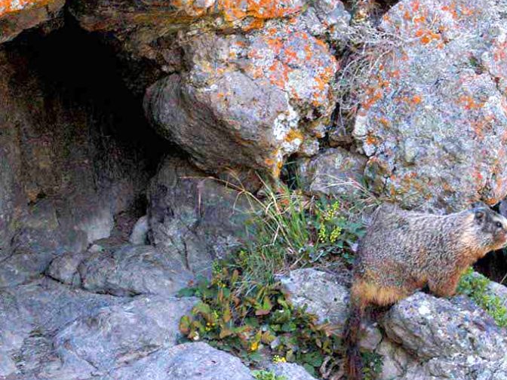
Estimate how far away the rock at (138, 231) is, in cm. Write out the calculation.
Opposite edges: (142, 215), (138, 244)
Physical size: about 28.2 cm
Apparent size = sqrt((142 - 138)^2 + (244 - 215)^2) = 29 px
Focal length: about 780 px
Distance from the camera = focal length * physical size / apparent size = 780 * 28.2 / 29 = 758.5 cm
